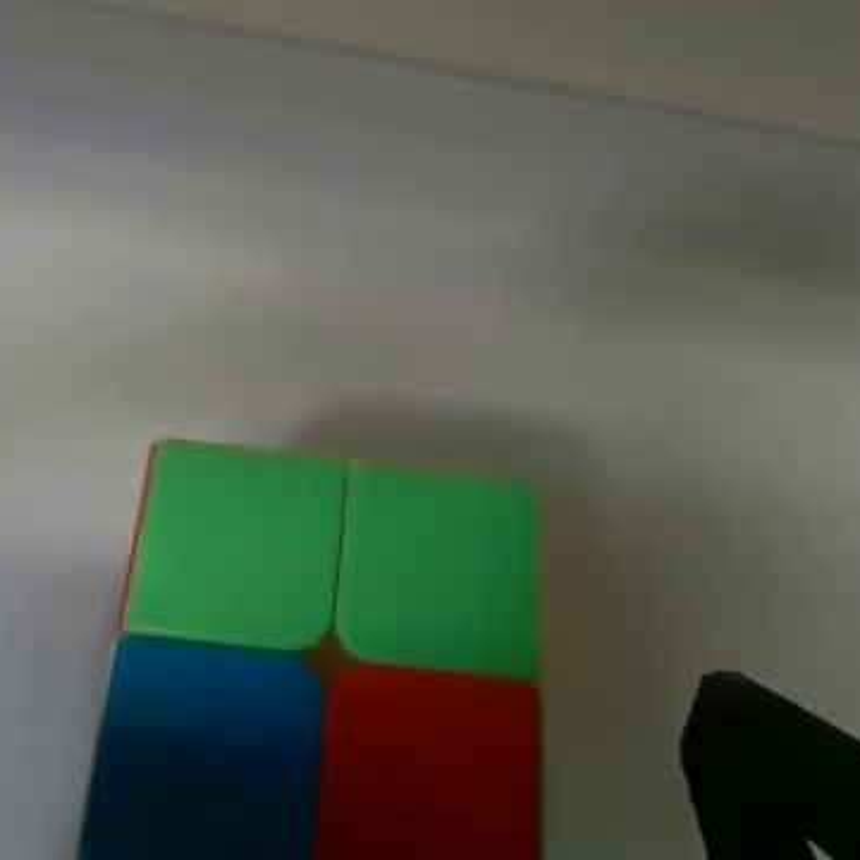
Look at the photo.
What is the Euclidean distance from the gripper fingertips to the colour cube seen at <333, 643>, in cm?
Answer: About 0.8 cm from the colour cube seen at <333, 643>.
